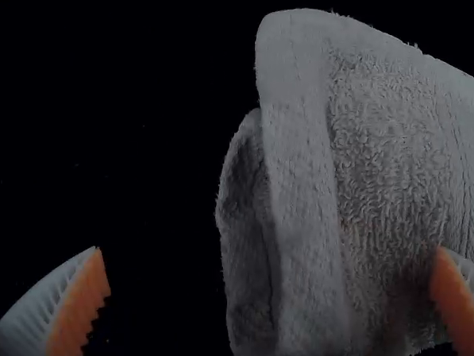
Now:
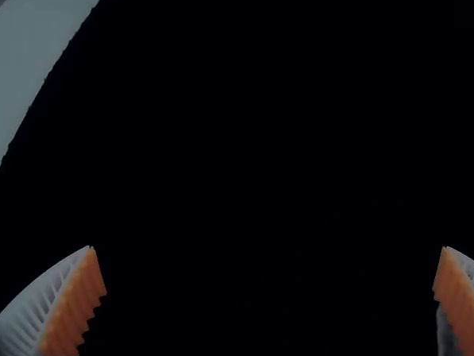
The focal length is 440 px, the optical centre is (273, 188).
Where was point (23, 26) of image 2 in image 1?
out of view
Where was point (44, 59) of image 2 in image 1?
out of view
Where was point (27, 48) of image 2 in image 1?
out of view
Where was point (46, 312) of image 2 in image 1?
on the gripper
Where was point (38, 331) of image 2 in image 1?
on the gripper
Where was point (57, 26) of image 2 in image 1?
out of view
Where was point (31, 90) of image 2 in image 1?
out of view
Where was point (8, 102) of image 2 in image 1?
out of view
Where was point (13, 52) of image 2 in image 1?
out of view
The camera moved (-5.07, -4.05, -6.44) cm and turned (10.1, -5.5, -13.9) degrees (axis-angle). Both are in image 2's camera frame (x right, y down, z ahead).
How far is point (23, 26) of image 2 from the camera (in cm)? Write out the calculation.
Match in image 1: out of view, so can't triangulate
Depth ≈ 39.7 cm
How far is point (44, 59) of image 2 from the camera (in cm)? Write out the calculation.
Match in image 1: out of view, so can't triangulate
Depth ≈ 35.1 cm
